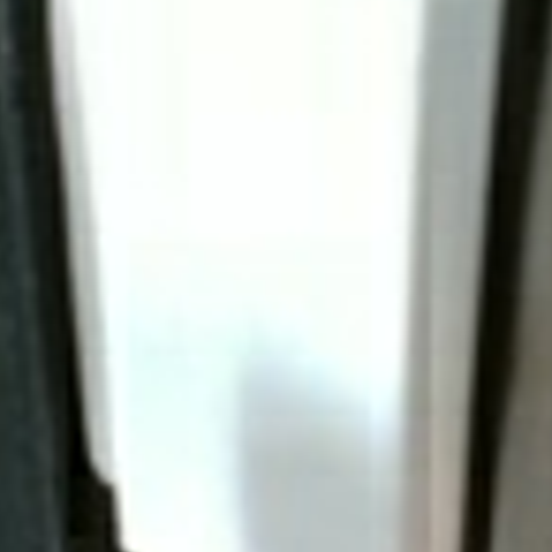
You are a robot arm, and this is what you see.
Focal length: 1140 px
The 3D distance between the spot at pixel 200,336 and the spot at pixel 3,18 comes to 2.9 centimeters.
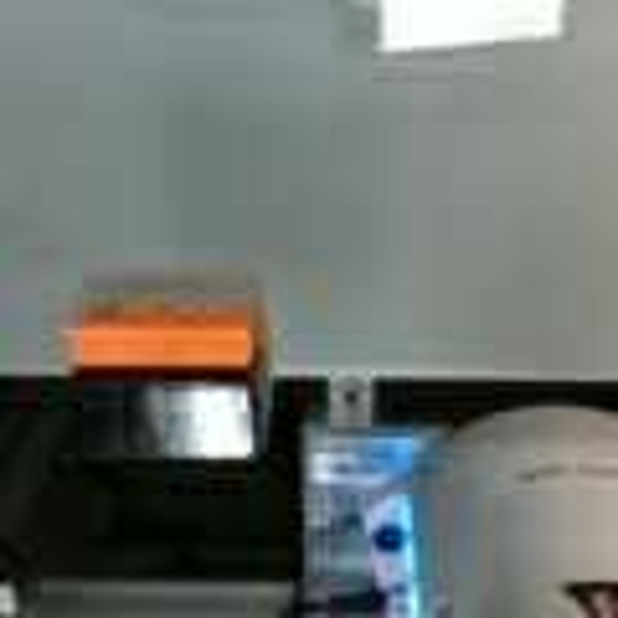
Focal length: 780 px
The 3D distance between the spot at pixel 234,254 and the spot at pixel 522,553 comes to 18.6 centimeters.
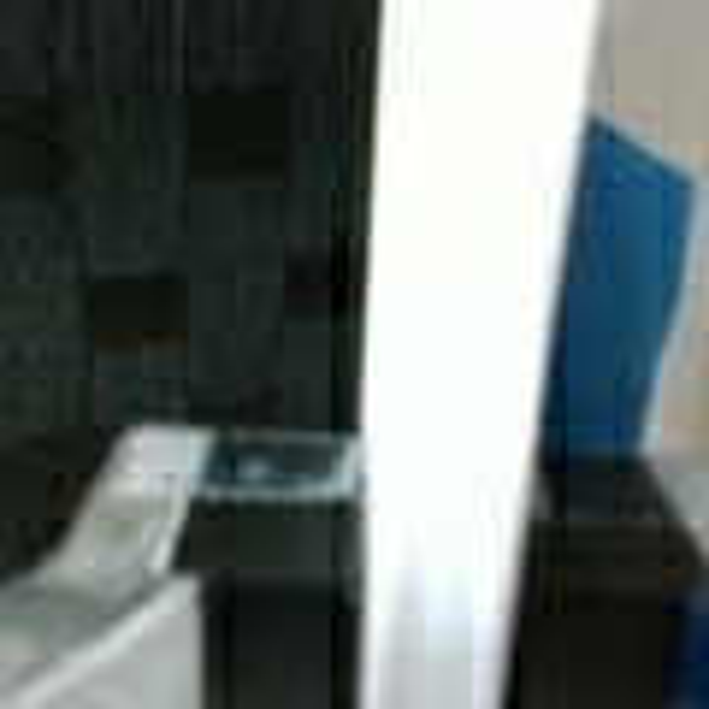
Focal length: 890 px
The 3D distance between the spot at pixel 103,180 and the spot at pixel 50,345 comes to 6.1 centimeters.
